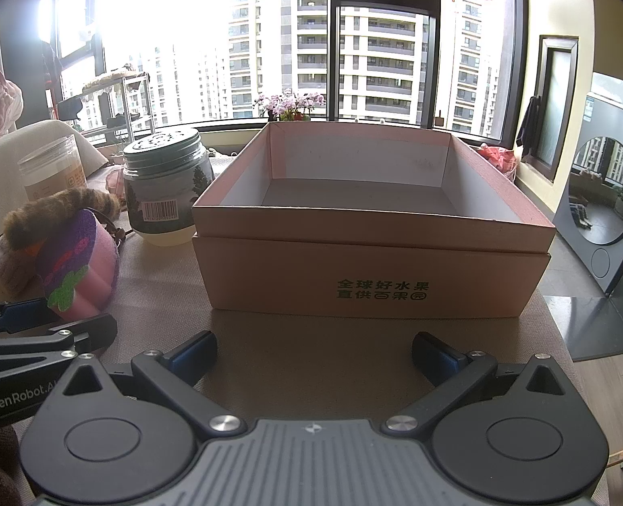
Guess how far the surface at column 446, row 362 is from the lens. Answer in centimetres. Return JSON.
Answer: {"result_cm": 9.0}
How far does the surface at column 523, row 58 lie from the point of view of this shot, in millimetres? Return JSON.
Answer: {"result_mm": 1430}
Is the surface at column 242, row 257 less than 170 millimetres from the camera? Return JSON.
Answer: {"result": true}
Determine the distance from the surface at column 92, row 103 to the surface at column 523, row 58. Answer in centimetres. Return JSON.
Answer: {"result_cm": 352.0}
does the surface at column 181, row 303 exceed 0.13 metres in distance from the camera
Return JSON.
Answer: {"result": true}
